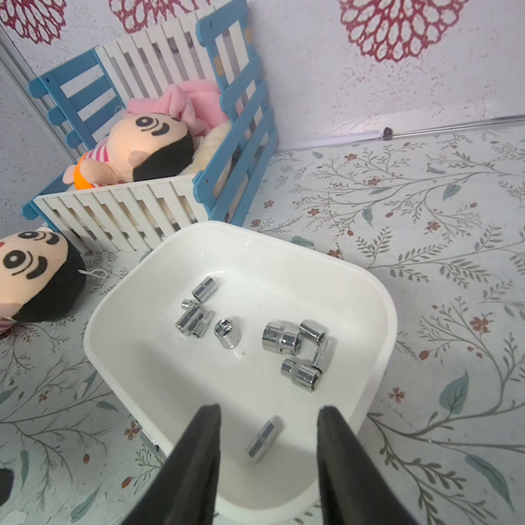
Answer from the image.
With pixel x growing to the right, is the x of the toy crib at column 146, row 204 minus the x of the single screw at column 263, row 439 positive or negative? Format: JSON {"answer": "negative"}
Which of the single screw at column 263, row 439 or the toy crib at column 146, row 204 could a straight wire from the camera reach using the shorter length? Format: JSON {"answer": "the single screw"}
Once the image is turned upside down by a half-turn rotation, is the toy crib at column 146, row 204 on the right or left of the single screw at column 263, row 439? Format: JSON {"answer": "right"}
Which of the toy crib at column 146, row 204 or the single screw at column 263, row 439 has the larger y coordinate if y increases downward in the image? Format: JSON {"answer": "the single screw"}
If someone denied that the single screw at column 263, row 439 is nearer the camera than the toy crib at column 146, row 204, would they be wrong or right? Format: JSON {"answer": "wrong"}
